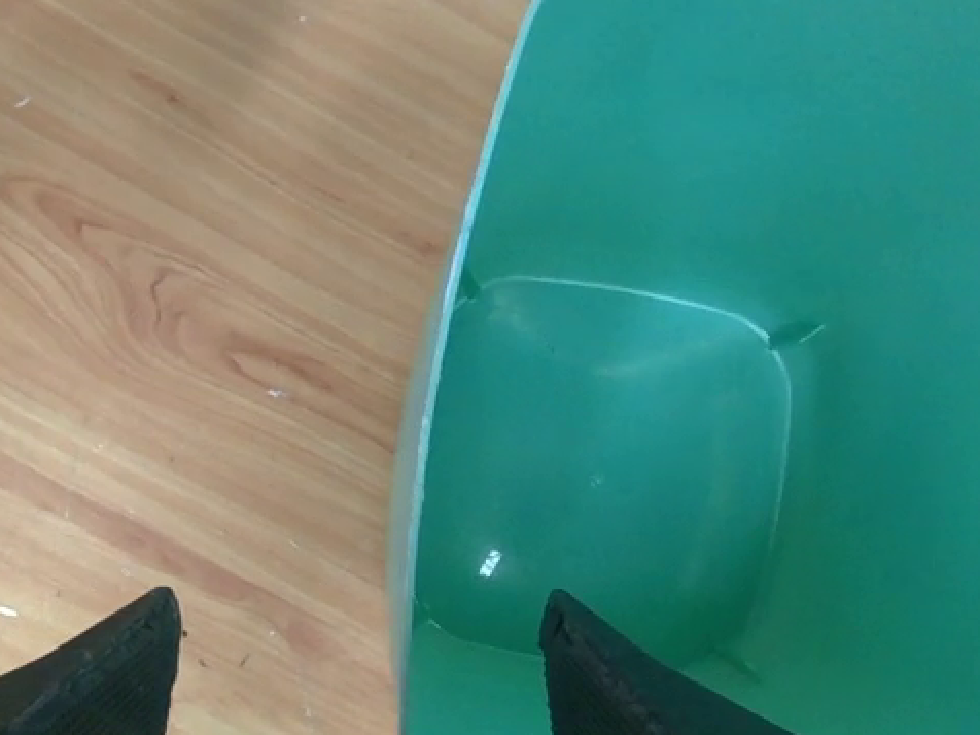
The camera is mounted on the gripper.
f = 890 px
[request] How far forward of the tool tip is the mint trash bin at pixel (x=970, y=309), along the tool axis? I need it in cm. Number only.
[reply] 14.6
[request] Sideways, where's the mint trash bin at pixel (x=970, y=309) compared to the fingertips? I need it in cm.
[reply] right by 19.1
